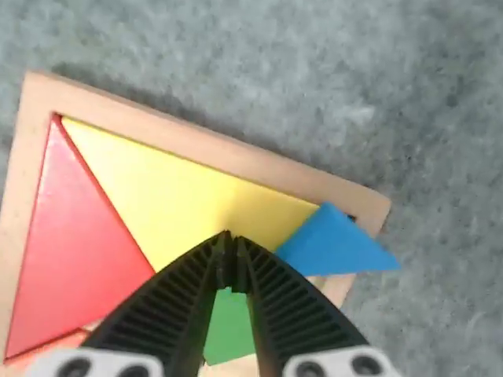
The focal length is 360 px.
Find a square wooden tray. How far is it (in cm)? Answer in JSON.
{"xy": [196, 139], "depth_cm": 11.4}
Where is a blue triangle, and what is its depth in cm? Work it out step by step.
Location: (334, 243)
Endpoints: (322, 276), (363, 230)
Span in pixels = √((363 − 322)² + (276 − 230)²) = 62 px
Actual span ≈ 2.0 cm
Distance from the camera = focal length × actual span / span in pixels = 360 × 2.0 / 62 = 11.6 cm
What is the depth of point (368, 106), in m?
0.120
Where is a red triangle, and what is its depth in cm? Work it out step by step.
Location: (74, 252)
Endpoints: (27, 236), (146, 260)
Span in pixels = √((146 − 27)² + (260 − 236)²) = 121 px
Actual span ≈ 4.0 cm
Distance from the camera = focal length × actual span / span in pixels = 360 × 4.0 / 121 = 11.9 cm
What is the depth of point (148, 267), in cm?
12.6
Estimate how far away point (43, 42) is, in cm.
11.3
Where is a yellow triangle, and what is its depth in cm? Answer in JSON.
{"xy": [180, 195], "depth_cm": 11.9}
